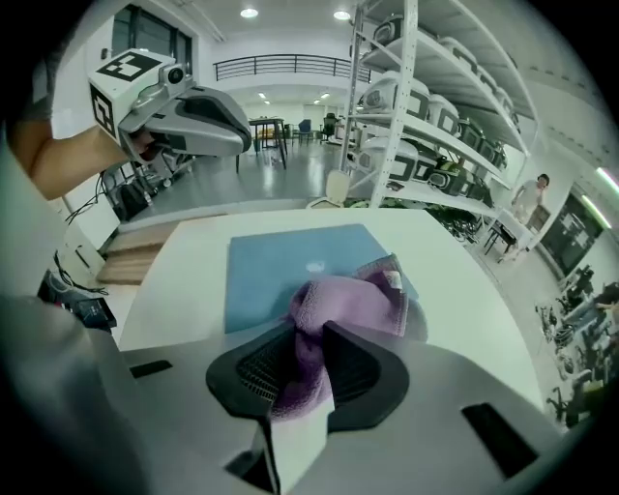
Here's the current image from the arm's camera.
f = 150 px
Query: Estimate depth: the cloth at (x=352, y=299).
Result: Looks like 11.6cm.
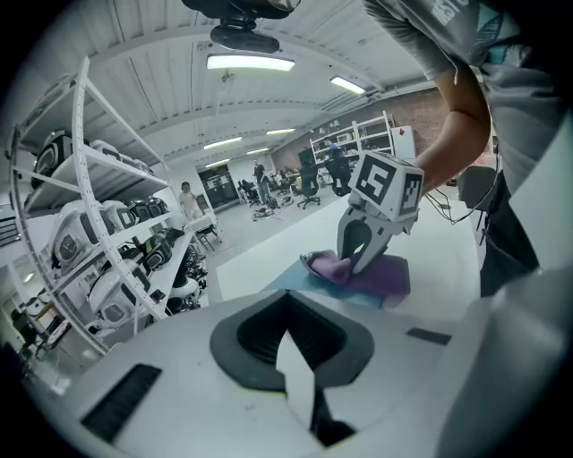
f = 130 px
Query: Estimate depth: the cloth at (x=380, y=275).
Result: Looks like 20.0cm.
